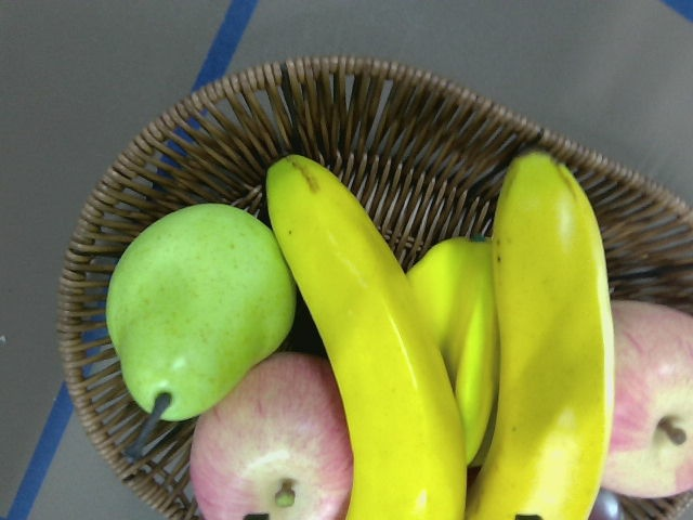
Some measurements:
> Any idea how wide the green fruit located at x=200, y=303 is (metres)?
Roughly 0.07 m.
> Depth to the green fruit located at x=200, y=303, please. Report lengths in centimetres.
Roughly 17 cm.
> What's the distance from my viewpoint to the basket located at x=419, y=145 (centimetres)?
Roughly 22 cm.
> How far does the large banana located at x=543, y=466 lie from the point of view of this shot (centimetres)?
Roughly 16 cm.
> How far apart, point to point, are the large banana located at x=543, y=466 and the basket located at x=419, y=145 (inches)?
Roughly 5 in.
